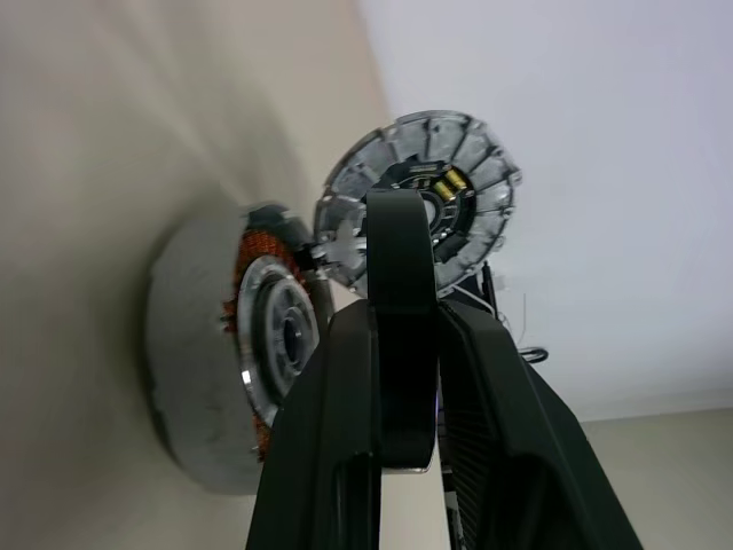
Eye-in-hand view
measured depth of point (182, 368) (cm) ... 10.7
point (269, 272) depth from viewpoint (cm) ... 13.9
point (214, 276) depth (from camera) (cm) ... 10.7
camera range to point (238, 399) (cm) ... 10.3
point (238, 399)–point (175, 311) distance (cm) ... 2.7
